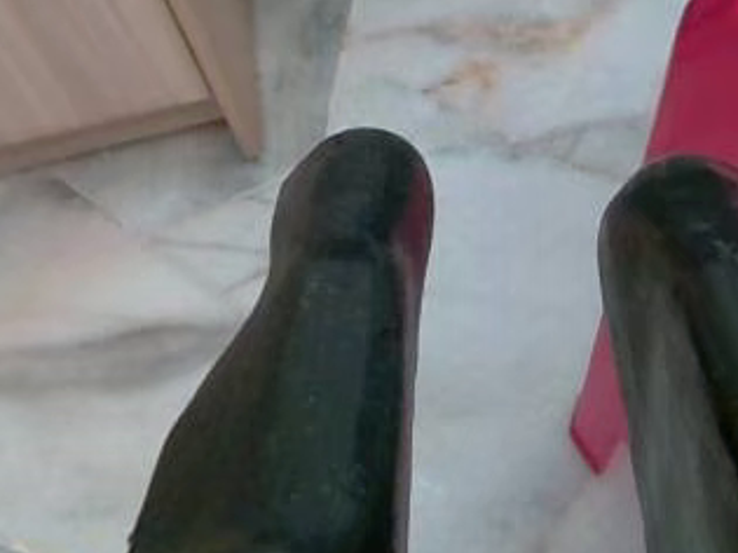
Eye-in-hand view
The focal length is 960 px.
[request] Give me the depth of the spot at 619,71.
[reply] Approx. 32.9 inches
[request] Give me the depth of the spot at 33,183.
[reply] Approx. 35.6 inches
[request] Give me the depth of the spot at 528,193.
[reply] Approx. 31.0 inches
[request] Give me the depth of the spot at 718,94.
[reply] Approx. 12.5 inches
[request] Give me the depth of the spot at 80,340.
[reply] Approx. 31.7 inches
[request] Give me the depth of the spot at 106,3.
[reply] Approx. 27.6 inches
